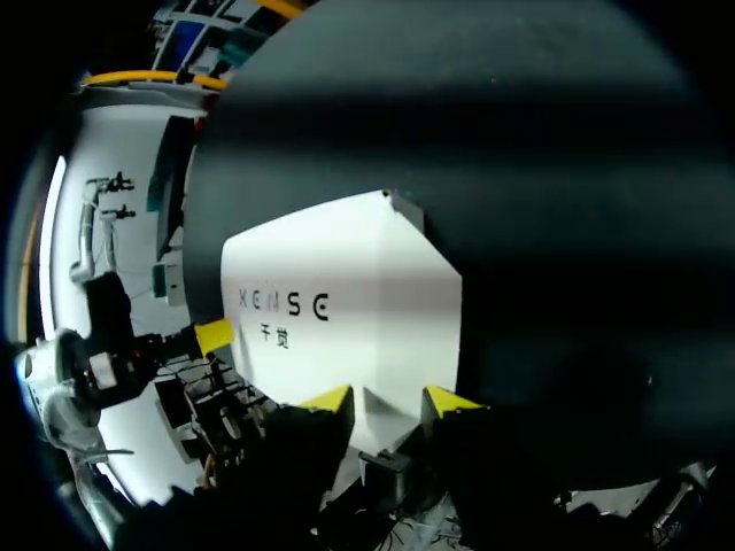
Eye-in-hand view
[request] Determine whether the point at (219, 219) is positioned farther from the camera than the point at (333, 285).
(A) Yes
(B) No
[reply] (A) Yes
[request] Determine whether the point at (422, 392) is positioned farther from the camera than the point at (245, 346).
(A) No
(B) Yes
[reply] (A) No
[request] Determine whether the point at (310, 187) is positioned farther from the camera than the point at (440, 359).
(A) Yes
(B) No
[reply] (A) Yes
